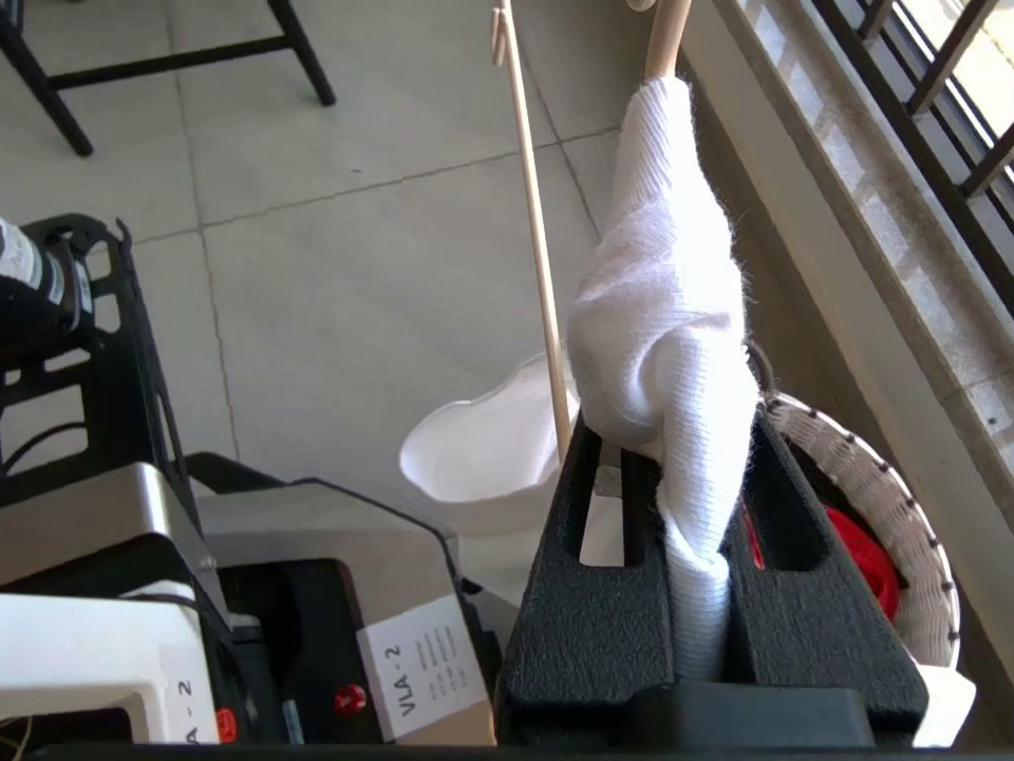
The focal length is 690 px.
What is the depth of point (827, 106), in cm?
91.1
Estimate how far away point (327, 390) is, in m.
1.00
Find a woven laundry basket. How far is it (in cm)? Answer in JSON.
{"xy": [875, 489], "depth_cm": 66.4}
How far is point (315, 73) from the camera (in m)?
1.15
